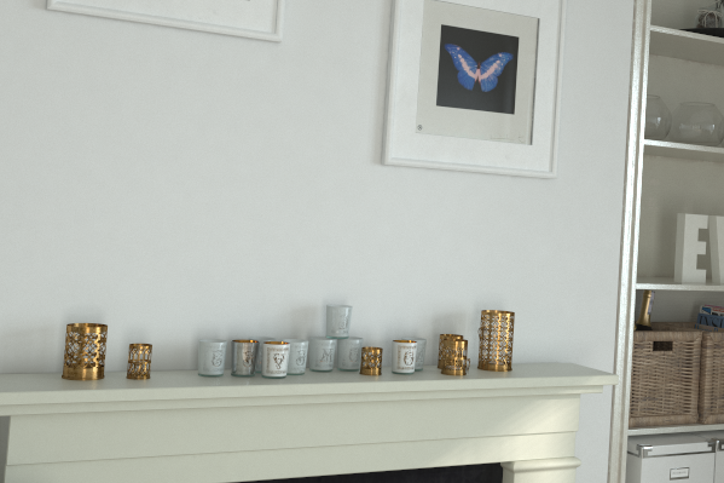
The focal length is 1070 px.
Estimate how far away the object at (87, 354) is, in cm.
213.8
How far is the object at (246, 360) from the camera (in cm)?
228.6
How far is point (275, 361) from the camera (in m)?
2.26
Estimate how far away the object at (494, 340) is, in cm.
261.8
